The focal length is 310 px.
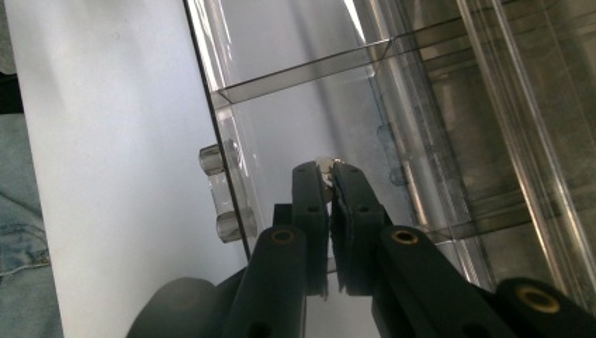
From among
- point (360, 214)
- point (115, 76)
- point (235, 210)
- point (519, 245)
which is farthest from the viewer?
point (115, 76)

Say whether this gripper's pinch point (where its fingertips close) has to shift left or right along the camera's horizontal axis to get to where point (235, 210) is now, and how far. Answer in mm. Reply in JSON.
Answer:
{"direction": "left", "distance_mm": 30}

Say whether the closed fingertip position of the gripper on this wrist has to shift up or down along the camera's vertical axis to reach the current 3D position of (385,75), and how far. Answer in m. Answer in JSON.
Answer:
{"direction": "up", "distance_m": 0.065}

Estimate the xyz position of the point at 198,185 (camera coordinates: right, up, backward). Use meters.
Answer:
(-0.062, -0.010, -0.193)

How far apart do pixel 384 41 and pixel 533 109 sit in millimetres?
98

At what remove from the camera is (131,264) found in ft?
0.631

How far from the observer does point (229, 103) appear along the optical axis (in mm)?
195

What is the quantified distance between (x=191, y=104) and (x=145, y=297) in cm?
12.5

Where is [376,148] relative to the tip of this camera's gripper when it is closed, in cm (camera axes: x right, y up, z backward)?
(4.0, 1.9, -7.6)

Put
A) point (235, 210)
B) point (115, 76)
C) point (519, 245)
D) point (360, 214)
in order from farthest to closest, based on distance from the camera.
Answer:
point (115, 76)
point (519, 245)
point (235, 210)
point (360, 214)

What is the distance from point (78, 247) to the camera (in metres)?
0.195

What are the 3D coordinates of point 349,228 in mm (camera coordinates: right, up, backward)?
(13, -15, -77)

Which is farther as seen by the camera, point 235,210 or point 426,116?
point 426,116

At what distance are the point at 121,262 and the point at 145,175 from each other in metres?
0.057

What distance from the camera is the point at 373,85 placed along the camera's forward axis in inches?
7.51

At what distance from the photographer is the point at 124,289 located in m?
0.192

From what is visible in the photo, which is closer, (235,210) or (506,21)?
(235,210)

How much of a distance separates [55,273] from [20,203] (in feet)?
0.430

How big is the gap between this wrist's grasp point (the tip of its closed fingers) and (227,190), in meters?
0.034

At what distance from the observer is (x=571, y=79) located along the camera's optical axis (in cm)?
18.2

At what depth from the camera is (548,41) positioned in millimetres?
184

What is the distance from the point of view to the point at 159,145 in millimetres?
196

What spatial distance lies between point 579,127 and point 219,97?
0.719 feet

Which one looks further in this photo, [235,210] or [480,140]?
[480,140]

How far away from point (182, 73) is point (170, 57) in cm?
1.4

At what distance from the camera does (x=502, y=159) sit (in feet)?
0.600

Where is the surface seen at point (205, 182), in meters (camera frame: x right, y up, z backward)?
(-0.058, -0.009, -0.193)
